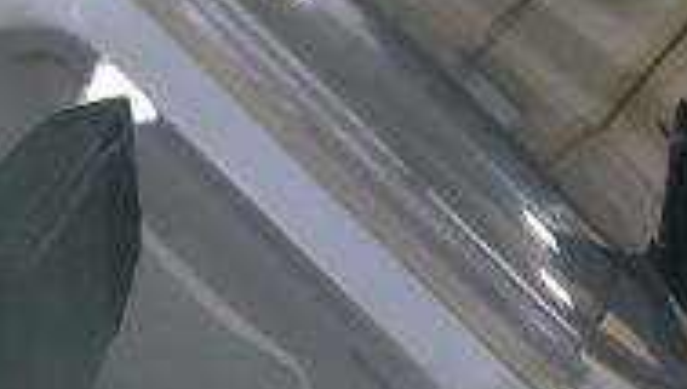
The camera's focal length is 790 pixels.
Estimate the distance from the camera to the point at [23, 12]. Roughly is fine.
about 0.32 m
Estimate the distance from the camera to the point at [107, 59]. Roughly is fine.
about 0.32 m
Estimate the distance from the camera to the point at [176, 259]. Roughly is fine.
about 0.27 m
Estimate the distance from the camera to the point at [292, 219]. Roughly is fine.
about 0.31 m
Estimate the distance from the camera to the point at [463, 16]. Roughly is fine.
about 1.44 m
Estimate the distance from the camera to the point at [169, 92]. Roughly is fine.
about 0.33 m
